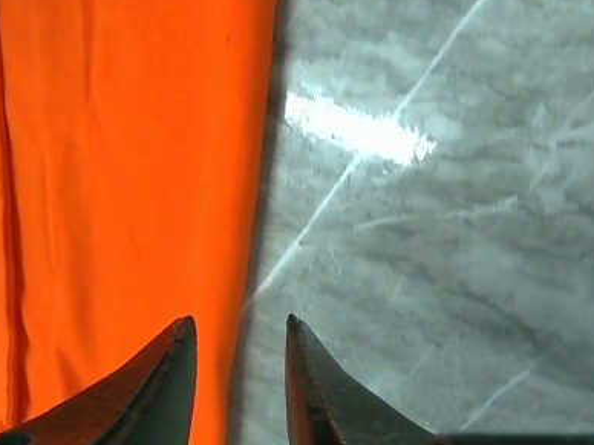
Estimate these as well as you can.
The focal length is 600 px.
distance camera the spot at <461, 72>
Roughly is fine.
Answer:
16 centimetres.
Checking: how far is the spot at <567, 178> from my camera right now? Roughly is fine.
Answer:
15 centimetres.
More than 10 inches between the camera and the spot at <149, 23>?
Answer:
No.
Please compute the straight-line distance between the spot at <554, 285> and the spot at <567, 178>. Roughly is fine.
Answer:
3 centimetres.
